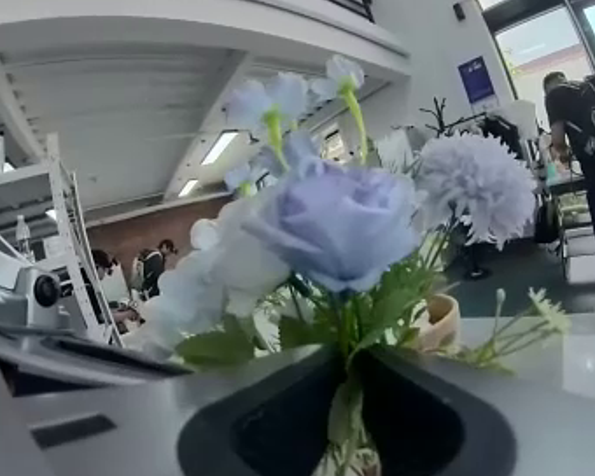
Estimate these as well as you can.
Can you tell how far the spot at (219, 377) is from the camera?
Looking through the camera, the spot at (219, 377) is about 0.10 m away.
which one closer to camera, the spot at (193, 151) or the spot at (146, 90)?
Between the spot at (146, 90) and the spot at (193, 151), the nearer to the camera turns out to be the spot at (146, 90).
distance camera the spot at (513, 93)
The estimated depth of the spot at (513, 93) from the camera is 1.95 m.
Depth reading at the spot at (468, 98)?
The spot at (468, 98) is at a depth of 2.25 m.
